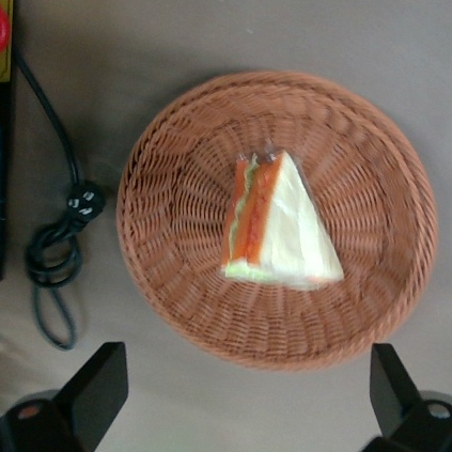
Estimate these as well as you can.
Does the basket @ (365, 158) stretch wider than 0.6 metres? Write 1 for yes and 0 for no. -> 0
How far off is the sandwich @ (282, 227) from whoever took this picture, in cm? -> 32.6
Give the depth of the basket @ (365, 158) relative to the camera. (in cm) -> 38.6
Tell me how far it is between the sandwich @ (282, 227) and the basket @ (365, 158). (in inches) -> 4.6
